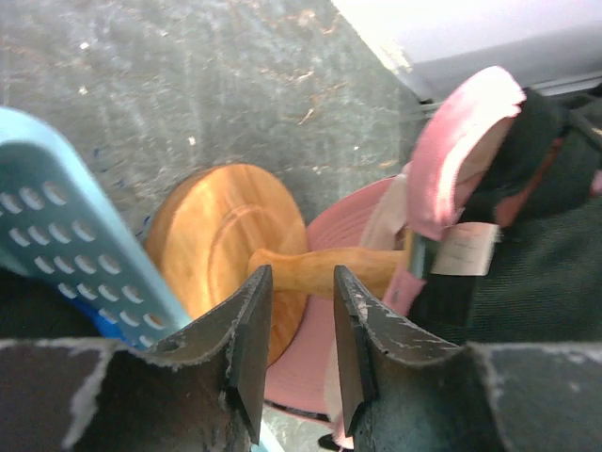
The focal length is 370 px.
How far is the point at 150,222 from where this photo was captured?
22.1 cm

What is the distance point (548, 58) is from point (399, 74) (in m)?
0.25

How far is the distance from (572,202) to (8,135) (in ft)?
0.56

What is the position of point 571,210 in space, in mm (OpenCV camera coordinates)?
(87, -5, 119)

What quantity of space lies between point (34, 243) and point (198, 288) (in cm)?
9.6

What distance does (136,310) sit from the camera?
0.14 meters

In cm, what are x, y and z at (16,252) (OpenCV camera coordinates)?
(-12.0, 1.1, 15.0)

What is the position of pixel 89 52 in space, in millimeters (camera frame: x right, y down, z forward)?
(-116, -93, 194)

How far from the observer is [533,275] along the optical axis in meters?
0.12

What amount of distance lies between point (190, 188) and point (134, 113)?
0.05 metres

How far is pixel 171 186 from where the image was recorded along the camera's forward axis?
0.773 ft

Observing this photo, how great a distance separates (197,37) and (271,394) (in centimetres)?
24.5

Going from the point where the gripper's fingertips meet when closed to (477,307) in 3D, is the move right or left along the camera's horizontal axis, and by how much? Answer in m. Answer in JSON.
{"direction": "right", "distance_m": 0.058}

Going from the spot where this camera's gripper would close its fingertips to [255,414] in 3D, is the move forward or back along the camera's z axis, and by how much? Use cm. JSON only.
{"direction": "back", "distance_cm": 5.0}

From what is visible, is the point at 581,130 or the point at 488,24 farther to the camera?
the point at 488,24

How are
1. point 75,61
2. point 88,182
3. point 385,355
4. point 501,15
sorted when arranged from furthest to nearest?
point 501,15, point 75,61, point 88,182, point 385,355

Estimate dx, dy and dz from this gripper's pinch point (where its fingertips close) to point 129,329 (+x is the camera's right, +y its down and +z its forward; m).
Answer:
(-0.073, 0.025, 0.006)

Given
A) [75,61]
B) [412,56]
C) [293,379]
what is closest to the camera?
[75,61]

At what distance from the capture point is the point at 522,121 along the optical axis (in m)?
0.13

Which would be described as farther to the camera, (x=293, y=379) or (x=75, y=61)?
(x=293, y=379)

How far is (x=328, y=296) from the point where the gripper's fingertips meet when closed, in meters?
0.08

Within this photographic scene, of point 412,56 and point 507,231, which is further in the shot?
point 412,56

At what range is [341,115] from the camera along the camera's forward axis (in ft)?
1.47

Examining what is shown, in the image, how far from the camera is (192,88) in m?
0.25

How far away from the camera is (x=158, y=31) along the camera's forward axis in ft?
0.76

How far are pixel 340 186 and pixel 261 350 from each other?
33.9cm

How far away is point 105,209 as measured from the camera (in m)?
0.12
